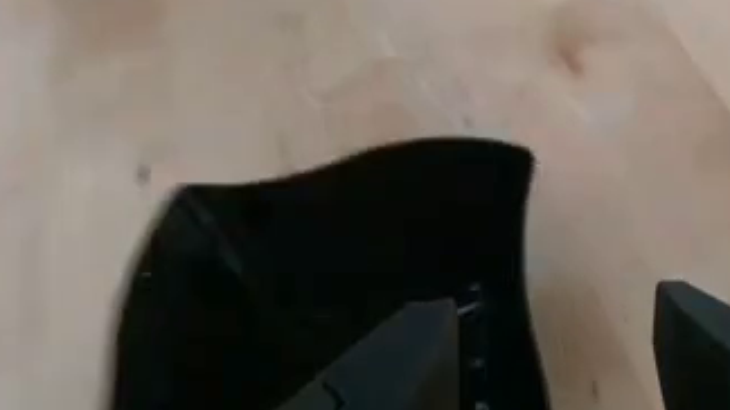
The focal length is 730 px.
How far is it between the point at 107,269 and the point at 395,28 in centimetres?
11.1

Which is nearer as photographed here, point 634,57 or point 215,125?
point 634,57

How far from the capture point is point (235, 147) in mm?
231

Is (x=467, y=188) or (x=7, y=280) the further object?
(x=7, y=280)

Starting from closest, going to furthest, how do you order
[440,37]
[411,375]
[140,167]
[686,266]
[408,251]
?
[411,375] → [686,266] → [408,251] → [440,37] → [140,167]

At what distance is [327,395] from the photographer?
73 millimetres

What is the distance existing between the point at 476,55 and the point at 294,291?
0.085m

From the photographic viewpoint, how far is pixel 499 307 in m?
0.154

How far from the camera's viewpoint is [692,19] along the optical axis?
6.90 inches

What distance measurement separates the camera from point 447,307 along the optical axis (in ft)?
0.316

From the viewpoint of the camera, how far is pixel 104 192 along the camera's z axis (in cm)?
24.7

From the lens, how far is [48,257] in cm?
24.0

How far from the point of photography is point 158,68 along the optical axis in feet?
0.888

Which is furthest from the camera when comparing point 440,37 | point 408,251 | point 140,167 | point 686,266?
point 140,167

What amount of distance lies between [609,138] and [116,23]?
0.680ft

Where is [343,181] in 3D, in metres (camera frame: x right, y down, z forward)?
(-0.004, -0.006, 0.176)

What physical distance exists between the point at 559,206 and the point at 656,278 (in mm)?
29

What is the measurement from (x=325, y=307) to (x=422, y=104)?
2.65 inches

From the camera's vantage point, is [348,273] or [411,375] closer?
[411,375]

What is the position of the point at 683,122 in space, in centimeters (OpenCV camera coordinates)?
(7.5, -1.9, 16.2)

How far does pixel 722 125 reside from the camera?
0.157 meters

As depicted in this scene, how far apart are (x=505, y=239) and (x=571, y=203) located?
0.063ft

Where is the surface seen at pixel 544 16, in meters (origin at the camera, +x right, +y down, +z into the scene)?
(0.051, -0.053, 0.199)
